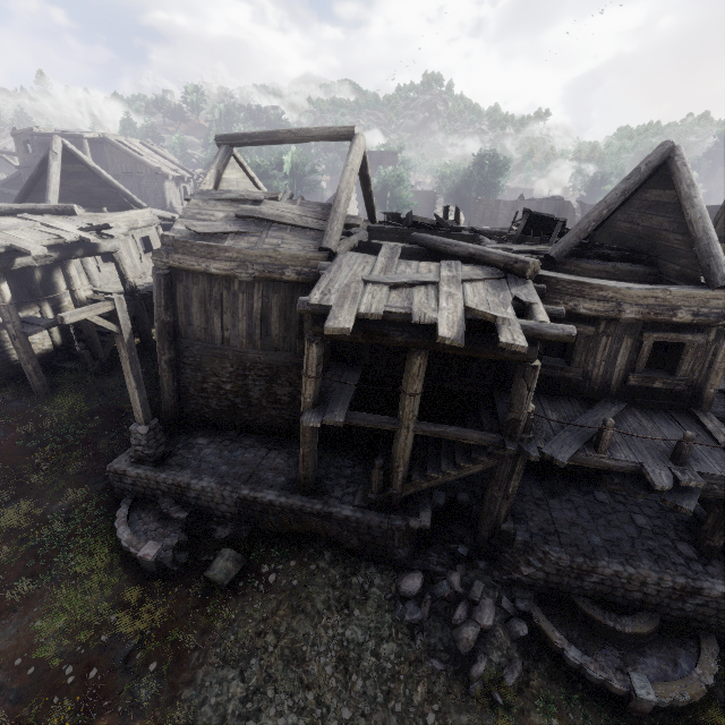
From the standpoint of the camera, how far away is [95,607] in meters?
8.35

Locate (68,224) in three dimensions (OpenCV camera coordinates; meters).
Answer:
(-11.18, -5.23, 13.78)

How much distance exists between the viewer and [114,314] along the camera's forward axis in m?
8.75

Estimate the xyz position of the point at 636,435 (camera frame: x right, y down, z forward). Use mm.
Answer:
(5672, 1515, 7516)

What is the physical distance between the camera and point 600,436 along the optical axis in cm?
761

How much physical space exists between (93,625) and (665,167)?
62.9ft

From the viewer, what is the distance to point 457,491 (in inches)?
391

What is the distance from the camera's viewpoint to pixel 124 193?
1845 centimetres

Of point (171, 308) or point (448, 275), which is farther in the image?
point (171, 308)

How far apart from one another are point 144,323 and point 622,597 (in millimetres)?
18994

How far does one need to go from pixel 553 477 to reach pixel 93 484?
13.8 metres

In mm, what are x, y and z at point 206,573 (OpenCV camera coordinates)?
(-3740, 5072, 8703)

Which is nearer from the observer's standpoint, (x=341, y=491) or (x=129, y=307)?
(x=341, y=491)

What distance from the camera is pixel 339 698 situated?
7.20 m

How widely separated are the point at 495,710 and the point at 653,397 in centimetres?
799

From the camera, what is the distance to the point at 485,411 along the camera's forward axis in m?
9.31

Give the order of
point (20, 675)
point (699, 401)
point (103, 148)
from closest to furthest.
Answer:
point (20, 675)
point (699, 401)
point (103, 148)

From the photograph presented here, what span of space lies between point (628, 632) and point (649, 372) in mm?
5907

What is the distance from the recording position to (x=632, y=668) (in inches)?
289

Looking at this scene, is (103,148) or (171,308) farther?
(103,148)

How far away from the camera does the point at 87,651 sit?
7.68 meters

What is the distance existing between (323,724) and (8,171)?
67068 millimetres

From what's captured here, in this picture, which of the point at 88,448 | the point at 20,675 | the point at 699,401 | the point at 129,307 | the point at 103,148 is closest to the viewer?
the point at 20,675
